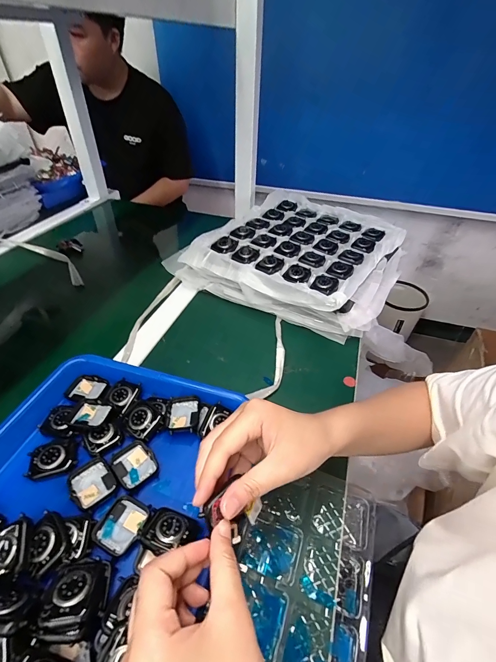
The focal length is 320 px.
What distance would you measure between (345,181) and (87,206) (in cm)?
70.6

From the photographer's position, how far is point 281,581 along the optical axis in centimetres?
27.6

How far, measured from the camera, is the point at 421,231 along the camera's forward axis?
1058 mm

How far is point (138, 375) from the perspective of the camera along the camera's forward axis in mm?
391

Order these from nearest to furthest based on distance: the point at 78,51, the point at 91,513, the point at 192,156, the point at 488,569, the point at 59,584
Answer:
1. the point at 488,569
2. the point at 59,584
3. the point at 91,513
4. the point at 78,51
5. the point at 192,156

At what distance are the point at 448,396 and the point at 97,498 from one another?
0.36 m

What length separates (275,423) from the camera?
261mm

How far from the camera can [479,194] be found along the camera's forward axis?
2.573 feet

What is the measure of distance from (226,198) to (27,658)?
1.24m

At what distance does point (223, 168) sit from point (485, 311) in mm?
1108

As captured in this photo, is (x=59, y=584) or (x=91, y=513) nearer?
(x=59, y=584)

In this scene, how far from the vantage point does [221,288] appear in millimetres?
555

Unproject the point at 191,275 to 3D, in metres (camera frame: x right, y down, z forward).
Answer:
(-0.099, -0.098, 0.573)

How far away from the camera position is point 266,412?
0.858 feet

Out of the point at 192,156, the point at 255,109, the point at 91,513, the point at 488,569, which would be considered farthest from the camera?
the point at 192,156

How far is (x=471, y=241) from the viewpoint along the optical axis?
1050mm

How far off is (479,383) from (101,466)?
0.37 m

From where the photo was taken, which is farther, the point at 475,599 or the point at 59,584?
the point at 59,584

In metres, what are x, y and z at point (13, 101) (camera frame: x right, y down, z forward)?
(-0.679, -0.665, 0.942)

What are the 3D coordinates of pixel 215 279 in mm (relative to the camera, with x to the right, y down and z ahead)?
(-55, -88, 557)

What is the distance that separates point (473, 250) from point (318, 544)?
113.5 centimetres

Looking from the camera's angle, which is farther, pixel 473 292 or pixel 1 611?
pixel 473 292

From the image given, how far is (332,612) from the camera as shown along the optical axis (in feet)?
0.86
